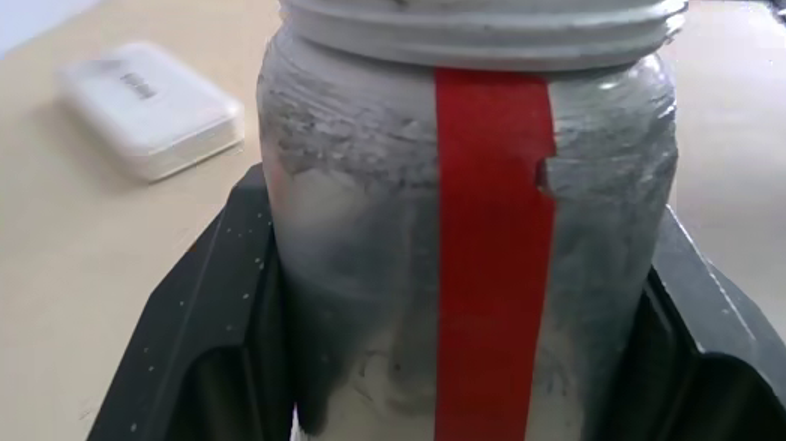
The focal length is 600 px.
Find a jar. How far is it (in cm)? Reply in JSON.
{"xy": [473, 206], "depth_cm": 5.4}
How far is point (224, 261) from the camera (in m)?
0.07
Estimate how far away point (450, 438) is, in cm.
6.3
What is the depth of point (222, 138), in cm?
43.6
